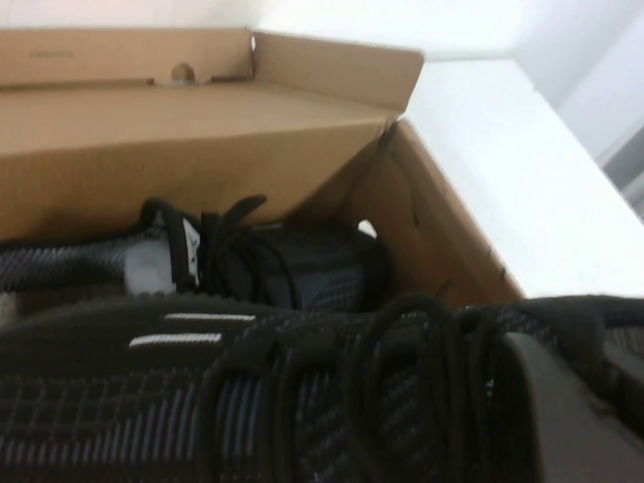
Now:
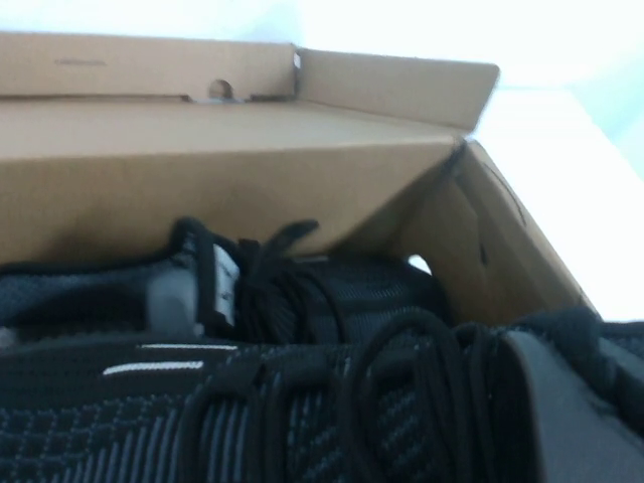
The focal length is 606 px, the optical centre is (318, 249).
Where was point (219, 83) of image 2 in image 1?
[182, 66]
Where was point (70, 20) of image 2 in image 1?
[41, 14]
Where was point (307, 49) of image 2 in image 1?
[261, 32]
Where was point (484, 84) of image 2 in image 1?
[413, 69]
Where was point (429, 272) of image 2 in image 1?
[374, 235]
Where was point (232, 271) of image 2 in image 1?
[196, 239]
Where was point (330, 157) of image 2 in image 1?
[278, 139]
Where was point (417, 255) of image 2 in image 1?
[365, 219]
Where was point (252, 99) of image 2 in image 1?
[212, 80]
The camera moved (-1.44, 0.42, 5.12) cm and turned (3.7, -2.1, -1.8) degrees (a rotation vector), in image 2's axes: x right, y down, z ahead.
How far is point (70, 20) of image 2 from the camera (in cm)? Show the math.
Same point in image 1: (41, 14)
Lens distortion: small
Corrected for the turn = (41, 14) rotated by (-3.7, 2.1, 1.8) degrees = (80, 53)
Parallax in y = 53 − 20 = 33 px
Pixels from centre = 53 − 249 = -196 px
Depth = (focal length × move down − pixels from centre × move ahead) / parallax = (606 × 0.42 − (-196) × 5.12) / 33 = (254.52 − (-1003.52)) / 33 = 1258.04 / 33 = 38.1 cm
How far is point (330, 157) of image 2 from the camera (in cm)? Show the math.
Same point in image 1: (278, 139)
Lens distortion: small
Corrected for the turn = (278, 139) rotated by (-3.7, 2.1, 1.8) degrees = (303, 178)
Parallax in x = 303 − 330 = -27 px
Pixels from centre = 303 − 318 = -15 px
Depth = (focal length × move right − pixels from centre × move ahead) / parallax = (606 × (-1.44) − (-15) × 5.12) / (-27) = (-872.64 − (-76.8)) / (-27) = -795.84 / (-27) = 29.5 cm
